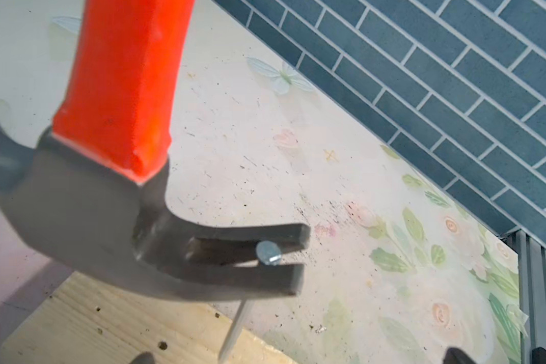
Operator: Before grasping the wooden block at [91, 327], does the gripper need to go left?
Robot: Yep.
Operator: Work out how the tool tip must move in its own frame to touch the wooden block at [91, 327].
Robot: Left: 12.1 cm / down: 8.2 cm / forward: 7.5 cm.
